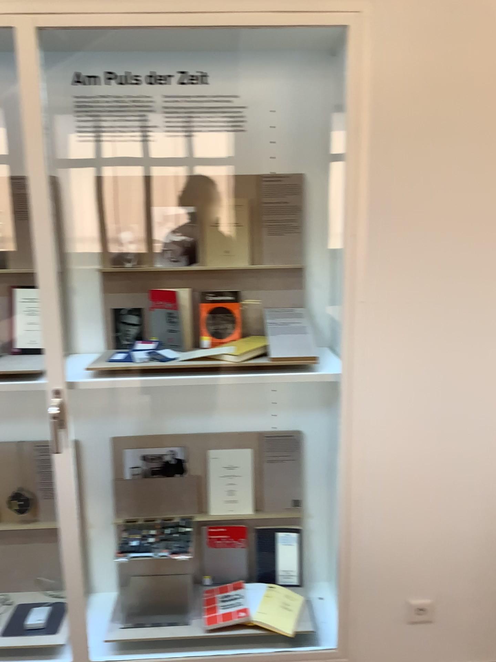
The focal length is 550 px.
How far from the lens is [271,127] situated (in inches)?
74.3

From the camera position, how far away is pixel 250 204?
6.27ft

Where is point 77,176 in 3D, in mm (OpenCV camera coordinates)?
(-579, -505, 1874)

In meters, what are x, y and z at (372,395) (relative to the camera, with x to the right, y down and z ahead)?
(0.38, 0.22, 1.69)

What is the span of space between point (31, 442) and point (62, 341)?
0.39 metres

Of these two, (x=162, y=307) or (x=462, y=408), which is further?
(x=162, y=307)

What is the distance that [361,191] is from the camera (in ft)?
5.11

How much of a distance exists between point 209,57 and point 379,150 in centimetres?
67

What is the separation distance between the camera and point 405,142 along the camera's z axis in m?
1.55

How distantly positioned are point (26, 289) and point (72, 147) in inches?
19.9

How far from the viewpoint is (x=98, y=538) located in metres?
2.12

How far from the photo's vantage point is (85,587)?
206 centimetres

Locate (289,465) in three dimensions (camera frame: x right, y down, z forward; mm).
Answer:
(162, 540, 2090)

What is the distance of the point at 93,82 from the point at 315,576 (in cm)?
195

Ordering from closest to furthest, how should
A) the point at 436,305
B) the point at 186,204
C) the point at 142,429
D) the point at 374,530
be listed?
the point at 436,305 < the point at 374,530 < the point at 186,204 < the point at 142,429

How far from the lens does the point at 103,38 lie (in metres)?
1.69

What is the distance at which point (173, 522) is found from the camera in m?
2.07

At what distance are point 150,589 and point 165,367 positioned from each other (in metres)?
1.04

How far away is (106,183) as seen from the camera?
1.88m

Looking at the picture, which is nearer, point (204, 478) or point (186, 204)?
point (186, 204)

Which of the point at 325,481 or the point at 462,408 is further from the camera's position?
the point at 325,481

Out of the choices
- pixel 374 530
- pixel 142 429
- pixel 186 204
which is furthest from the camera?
pixel 142 429

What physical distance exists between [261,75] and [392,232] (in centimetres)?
73
